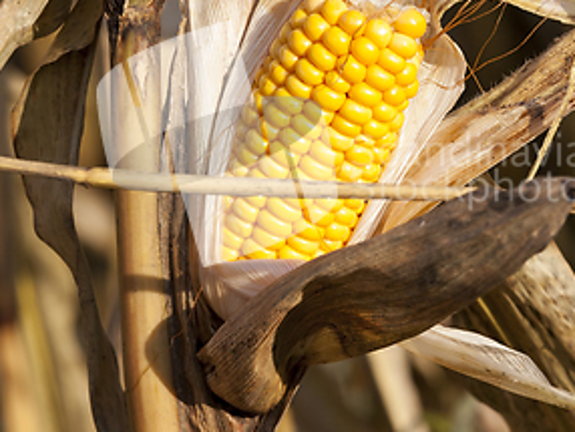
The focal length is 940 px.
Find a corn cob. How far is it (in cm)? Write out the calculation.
Pixel: (320, 121)
Edge pixels: (260, 258), (368, 15)
Size in the image = sqrt((368 - 260)^2 + (258 - 15)^2) = 266 px
True size: about 9.1 cm
Distance from the camera = focal length * true size / size in the image = 940 * 9.1 / 266 = 32.2 cm
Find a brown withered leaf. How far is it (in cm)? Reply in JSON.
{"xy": [55, 222], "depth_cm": 32.9}
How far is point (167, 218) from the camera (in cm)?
31.2
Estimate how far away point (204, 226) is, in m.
0.317
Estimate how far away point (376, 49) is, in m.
0.313
